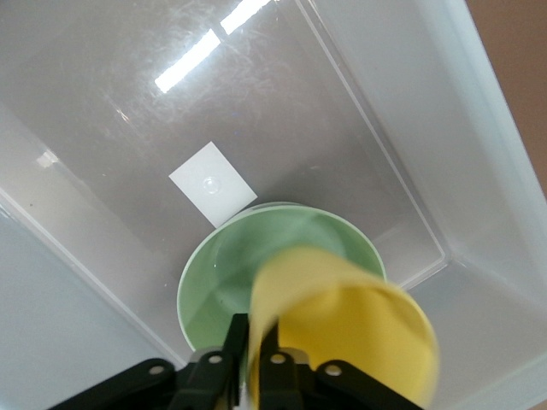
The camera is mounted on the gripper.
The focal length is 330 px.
From where the picture was taken, the point at x=331, y=315 is about 19 cm away.
Measured in 3D, the distance from the point at x=331, y=315 to the point at x=340, y=387 is 9 cm.
The depth of the point at x=81, y=278 is 22 cm.
The straight-line distance between the point at x=81, y=278 and the point at x=9, y=303 is 5 cm.
The point at x=346, y=74 has a depth from the camera of 20 cm.
The point at x=305, y=143 and the point at x=191, y=301 are 12 cm apart.
Of the point at x=340, y=387 and the point at x=191, y=301, nearest the camera position is the point at x=340, y=387.
